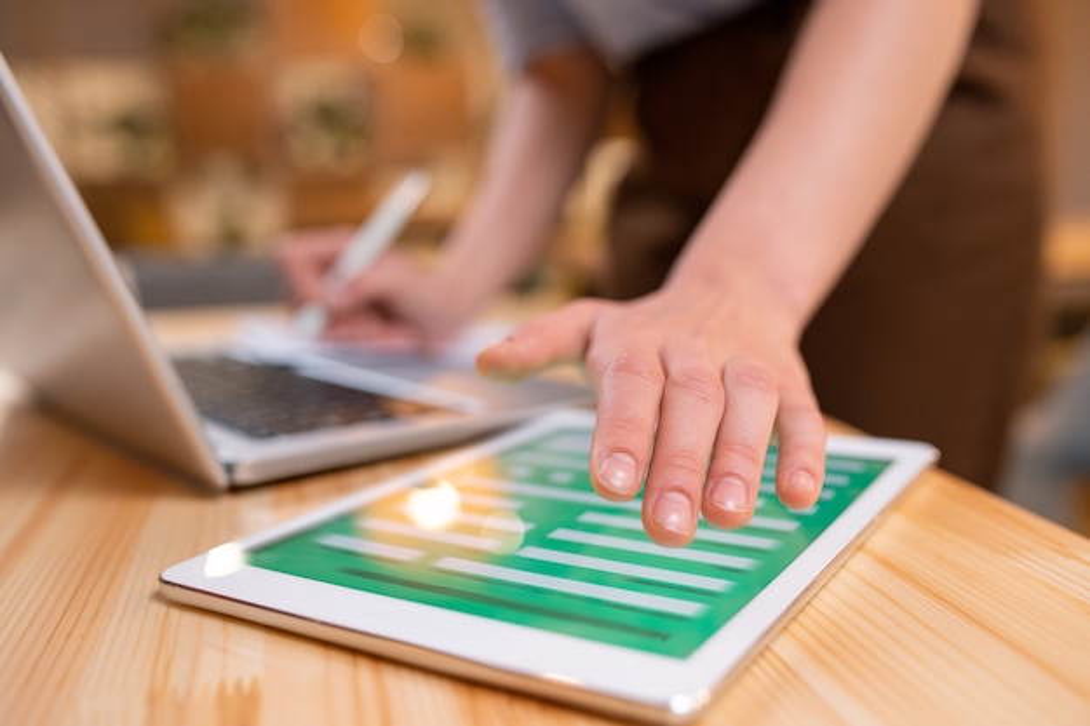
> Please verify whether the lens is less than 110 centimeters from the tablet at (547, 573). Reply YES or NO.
YES.
